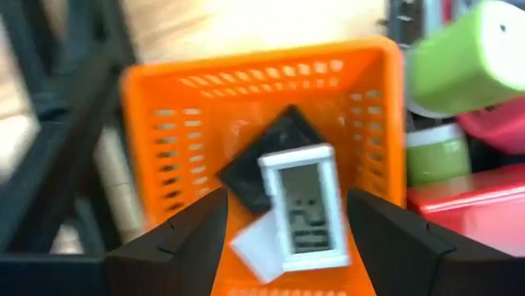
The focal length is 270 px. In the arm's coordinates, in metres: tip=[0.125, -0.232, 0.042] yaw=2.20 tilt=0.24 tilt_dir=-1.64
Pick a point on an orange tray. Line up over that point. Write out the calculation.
Orange tray: at (203, 104)
Going straight down, the gripper lands at: (293, 183)
Gap right in the image ≈ -0.061 m
Gap up in the image ≈ 0.037 m
Image right, in the arm's axes = (cos(yaw), sin(yaw)) = (cos(2.20), sin(2.20)) = (-0.589, 0.808)
Image up, in the arm's axes = (-sin(yaw), cos(yaw)) = (-0.808, -0.589)
Move = gap right × image right + gap up × image up = -0.061 × (-0.589, 0.808) + 0.037 × (-0.808, -0.589) = (0.006, -0.071) m
New position = tip + move = (0.125, -0.232) + (0.006, -0.071) = (0.131, -0.303) m
Distance to move = √(0.006² + (-0.071)²) = 0.071 m
Lined up to begin with (within 0.02 m)? 0.071 ≥ 0.02, so no
